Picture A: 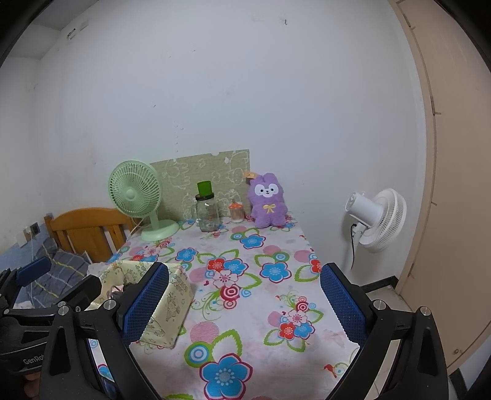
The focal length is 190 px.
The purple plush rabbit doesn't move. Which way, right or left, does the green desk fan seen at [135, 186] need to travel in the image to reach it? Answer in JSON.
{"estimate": "right"}

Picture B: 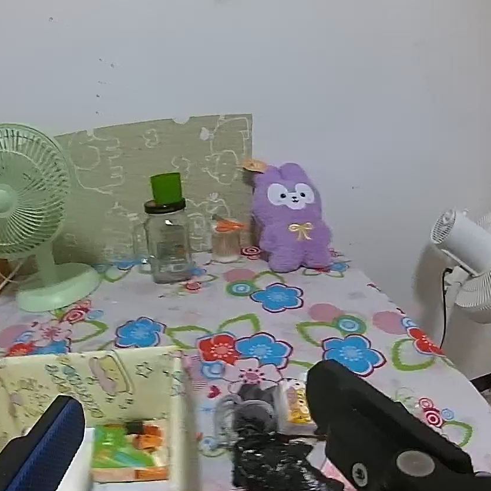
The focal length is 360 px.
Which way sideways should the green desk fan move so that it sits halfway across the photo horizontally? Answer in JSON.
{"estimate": "right"}

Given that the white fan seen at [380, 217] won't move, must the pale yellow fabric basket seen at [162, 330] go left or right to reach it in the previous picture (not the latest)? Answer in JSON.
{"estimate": "right"}

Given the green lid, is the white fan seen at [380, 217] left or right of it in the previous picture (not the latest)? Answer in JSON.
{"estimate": "right"}

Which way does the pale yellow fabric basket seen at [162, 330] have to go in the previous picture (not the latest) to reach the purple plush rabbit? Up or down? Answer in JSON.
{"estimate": "up"}

